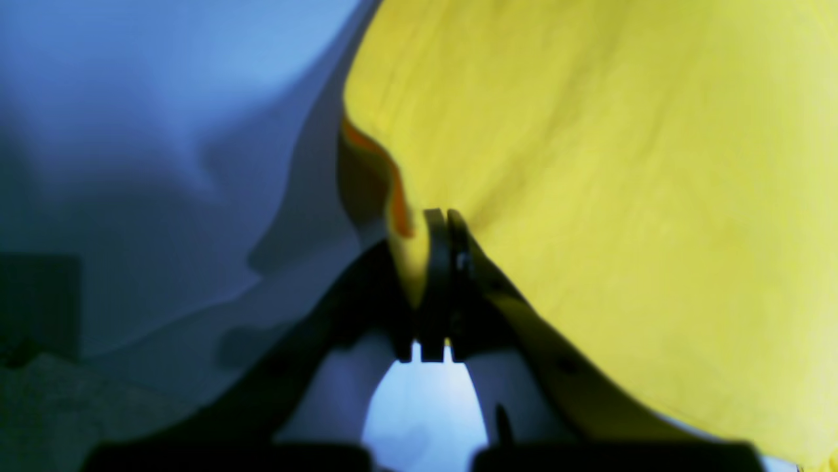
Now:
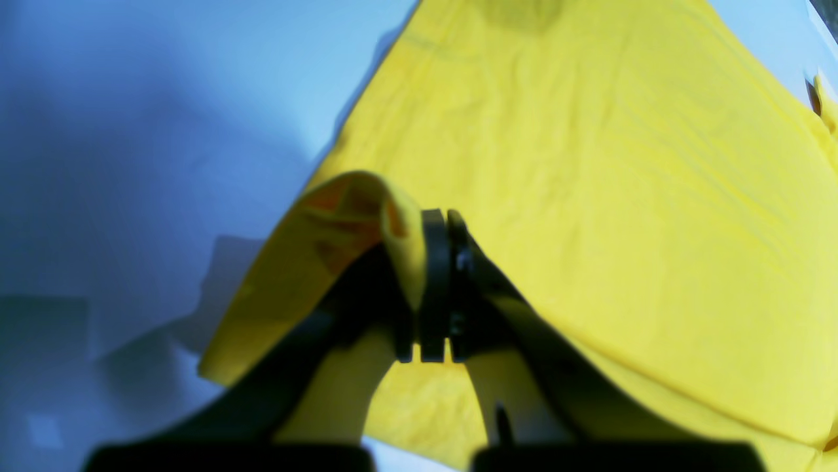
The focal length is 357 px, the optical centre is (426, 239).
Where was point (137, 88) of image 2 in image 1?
out of view
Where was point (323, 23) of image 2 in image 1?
out of view
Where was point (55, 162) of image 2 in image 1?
out of view
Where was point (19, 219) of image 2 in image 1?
out of view
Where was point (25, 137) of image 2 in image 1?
out of view
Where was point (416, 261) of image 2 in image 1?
moved
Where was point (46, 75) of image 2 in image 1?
out of view
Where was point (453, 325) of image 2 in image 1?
on the gripper
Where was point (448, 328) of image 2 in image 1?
on the gripper
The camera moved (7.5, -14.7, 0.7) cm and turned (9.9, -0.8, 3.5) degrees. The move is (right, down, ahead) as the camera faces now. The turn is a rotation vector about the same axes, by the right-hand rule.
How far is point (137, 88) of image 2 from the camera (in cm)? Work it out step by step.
In image 1: out of view, so can't triangulate
Depth by eye: about 15.1 cm
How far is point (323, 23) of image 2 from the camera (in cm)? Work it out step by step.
In image 1: out of view, so can't triangulate
Depth by eye: about 18.7 cm
